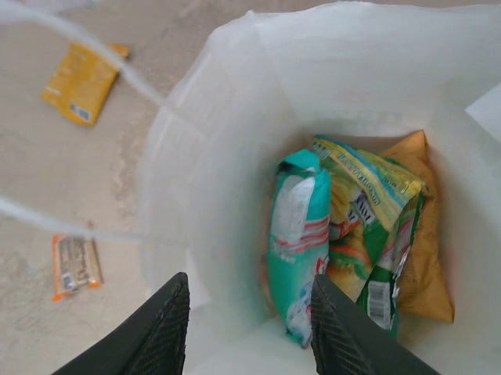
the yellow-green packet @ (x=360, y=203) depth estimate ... 9.9 inches
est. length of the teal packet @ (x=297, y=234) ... 5.9 inches
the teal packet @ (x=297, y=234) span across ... 2.0 inches
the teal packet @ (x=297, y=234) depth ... 9.3 inches
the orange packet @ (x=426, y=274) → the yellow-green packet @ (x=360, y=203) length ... 2.9 inches
